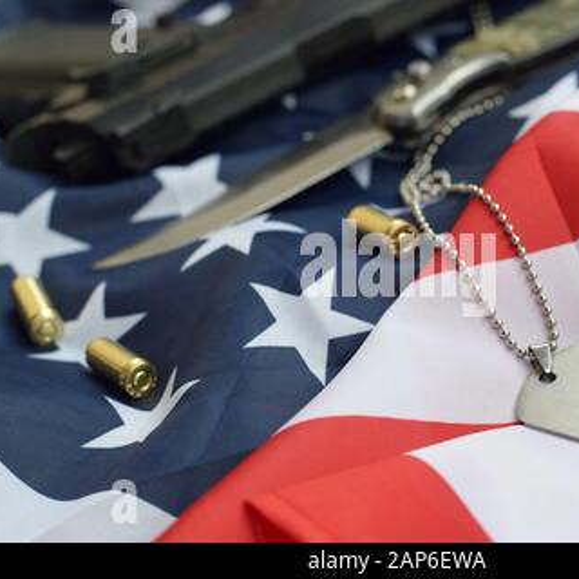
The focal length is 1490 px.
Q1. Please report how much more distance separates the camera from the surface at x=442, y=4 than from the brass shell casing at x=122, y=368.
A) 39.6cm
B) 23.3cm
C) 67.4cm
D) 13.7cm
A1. D)

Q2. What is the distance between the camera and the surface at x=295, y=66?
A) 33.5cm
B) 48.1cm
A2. B)

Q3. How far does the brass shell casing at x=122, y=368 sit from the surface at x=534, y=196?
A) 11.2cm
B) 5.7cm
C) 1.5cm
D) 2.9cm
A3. A)

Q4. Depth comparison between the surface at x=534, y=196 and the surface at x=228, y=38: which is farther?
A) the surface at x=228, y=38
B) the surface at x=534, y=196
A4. A)

